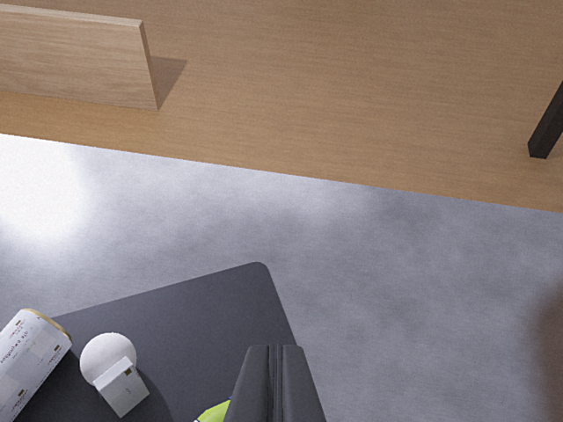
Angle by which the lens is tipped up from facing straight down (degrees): 38
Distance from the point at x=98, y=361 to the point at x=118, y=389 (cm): 4
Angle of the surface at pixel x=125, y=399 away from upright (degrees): 0
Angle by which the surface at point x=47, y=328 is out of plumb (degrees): 56
